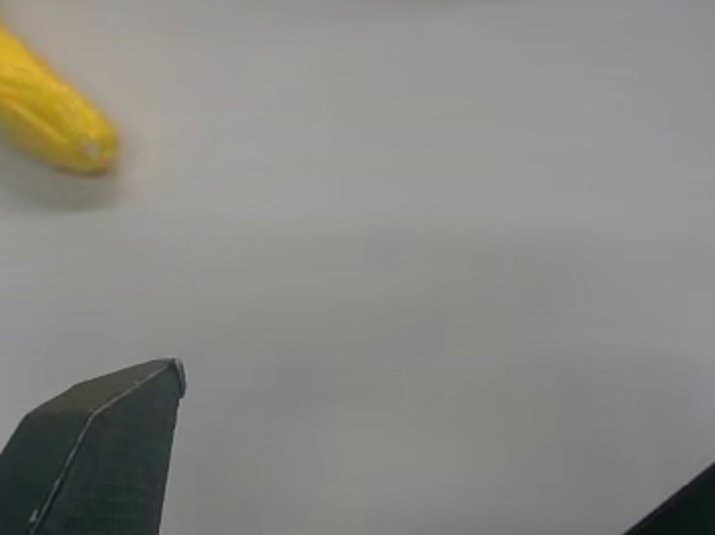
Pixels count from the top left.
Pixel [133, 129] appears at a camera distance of 20 cm.
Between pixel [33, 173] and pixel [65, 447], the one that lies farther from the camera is pixel [33, 173].
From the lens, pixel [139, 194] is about 18 cm away.
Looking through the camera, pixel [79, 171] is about 19 cm away.
